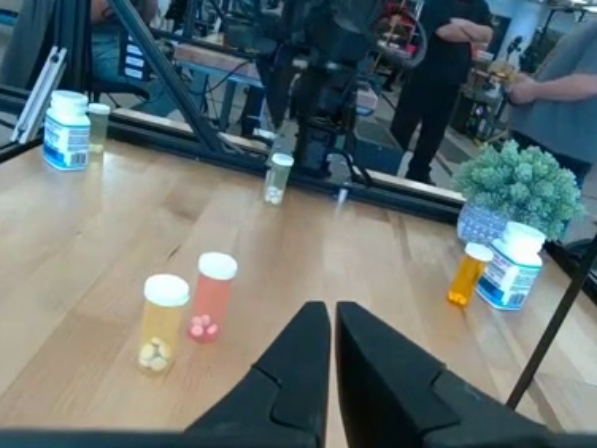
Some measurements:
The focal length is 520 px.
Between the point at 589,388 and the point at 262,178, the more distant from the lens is the point at 262,178.
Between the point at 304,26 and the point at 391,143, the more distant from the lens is the point at 391,143.
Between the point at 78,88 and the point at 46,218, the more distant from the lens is the point at 78,88.
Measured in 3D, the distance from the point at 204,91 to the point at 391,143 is 37.9 in.
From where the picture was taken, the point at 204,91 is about 76.8 in away.
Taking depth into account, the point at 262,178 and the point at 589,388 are 19.6 in apart.
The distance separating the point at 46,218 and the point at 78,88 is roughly 12.0 in.
